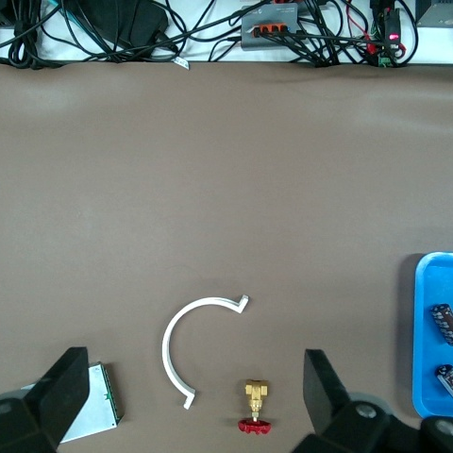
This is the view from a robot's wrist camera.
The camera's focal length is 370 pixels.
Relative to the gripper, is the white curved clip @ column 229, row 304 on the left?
no
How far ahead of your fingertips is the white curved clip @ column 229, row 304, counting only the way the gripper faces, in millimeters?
409
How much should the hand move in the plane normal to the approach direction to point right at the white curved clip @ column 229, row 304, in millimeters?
26 right; 91 down
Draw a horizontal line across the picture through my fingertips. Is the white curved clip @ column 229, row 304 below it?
no
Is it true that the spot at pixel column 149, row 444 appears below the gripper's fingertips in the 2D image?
yes
